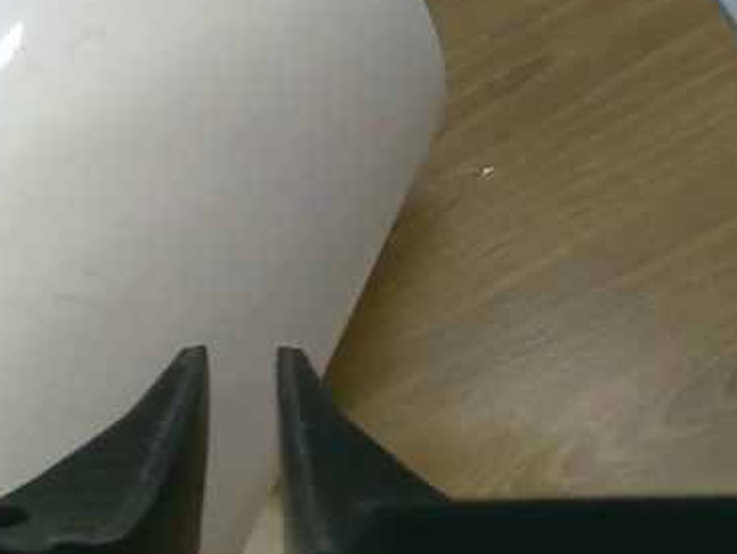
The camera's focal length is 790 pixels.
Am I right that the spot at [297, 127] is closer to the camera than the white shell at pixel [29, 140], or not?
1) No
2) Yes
1
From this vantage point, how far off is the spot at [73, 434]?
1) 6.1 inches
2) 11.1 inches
1
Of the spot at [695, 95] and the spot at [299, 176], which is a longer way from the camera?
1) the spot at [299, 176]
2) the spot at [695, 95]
2
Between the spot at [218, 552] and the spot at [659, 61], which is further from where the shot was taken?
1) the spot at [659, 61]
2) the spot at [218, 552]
1
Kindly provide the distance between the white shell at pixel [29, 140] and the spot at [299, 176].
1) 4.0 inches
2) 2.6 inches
2
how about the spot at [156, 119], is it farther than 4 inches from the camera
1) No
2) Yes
2
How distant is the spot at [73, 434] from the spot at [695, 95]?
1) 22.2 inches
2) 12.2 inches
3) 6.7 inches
2
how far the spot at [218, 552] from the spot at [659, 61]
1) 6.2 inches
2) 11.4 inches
2
